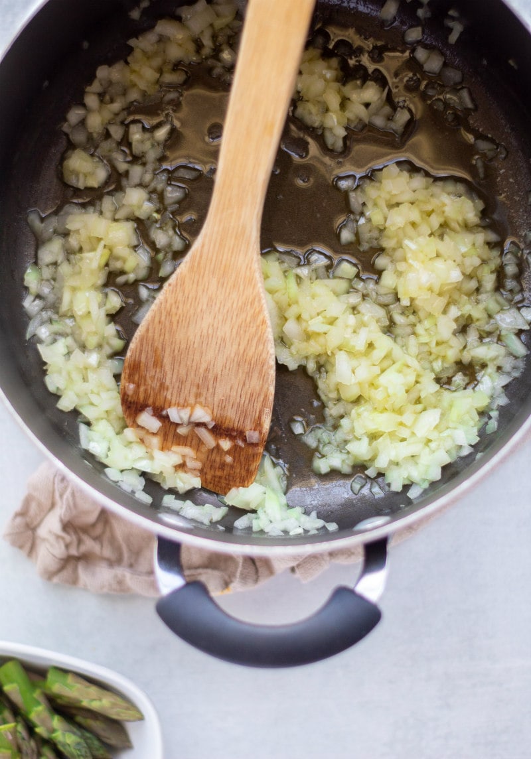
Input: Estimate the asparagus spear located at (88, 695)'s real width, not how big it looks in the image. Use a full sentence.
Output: Side to side, the width of the asparagus spear located at (88, 695) is about 1.3cm.
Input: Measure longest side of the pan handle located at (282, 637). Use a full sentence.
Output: In the real world, the longest dimension of the pan handle located at (282, 637) is about 10.3cm.
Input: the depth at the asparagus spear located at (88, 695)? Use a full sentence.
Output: The estimated depth of the asparagus spear located at (88, 695) from the camera is 53.7cm.
